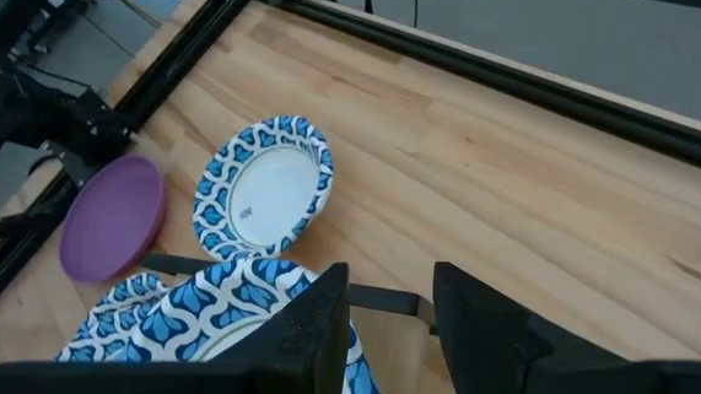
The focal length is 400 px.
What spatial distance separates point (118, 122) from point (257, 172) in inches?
12.03

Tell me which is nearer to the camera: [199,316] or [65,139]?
[199,316]

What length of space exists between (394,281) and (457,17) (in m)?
1.50

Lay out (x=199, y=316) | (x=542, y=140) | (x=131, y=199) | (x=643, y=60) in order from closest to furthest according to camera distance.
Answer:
(x=199, y=316)
(x=542, y=140)
(x=131, y=199)
(x=643, y=60)

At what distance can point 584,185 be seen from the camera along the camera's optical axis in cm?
34.9

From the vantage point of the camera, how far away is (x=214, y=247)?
43.7 cm

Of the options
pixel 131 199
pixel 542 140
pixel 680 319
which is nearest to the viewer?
pixel 680 319

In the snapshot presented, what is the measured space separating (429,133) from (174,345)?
0.32 meters

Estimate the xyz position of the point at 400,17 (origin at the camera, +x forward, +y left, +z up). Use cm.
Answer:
(172.9, -21.7, 76.9)

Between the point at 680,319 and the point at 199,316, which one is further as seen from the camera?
the point at 680,319

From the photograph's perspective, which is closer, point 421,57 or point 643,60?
point 421,57

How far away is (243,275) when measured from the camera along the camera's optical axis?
223mm

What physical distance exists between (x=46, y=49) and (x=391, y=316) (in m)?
3.92

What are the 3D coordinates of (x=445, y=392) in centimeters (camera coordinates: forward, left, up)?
(32.3, -7.8, -16.2)

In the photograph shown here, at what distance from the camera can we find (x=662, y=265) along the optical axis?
29.9 centimetres

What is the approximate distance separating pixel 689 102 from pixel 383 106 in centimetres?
112.6

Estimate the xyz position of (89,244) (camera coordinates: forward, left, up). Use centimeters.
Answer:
(58.4, 38.1, -7.0)

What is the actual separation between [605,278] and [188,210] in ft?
1.59

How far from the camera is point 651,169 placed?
33.1 cm

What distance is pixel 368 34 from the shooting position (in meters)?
0.54

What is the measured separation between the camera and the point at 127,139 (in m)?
0.66

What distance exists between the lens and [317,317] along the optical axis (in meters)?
0.07

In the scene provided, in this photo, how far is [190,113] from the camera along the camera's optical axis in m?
0.64
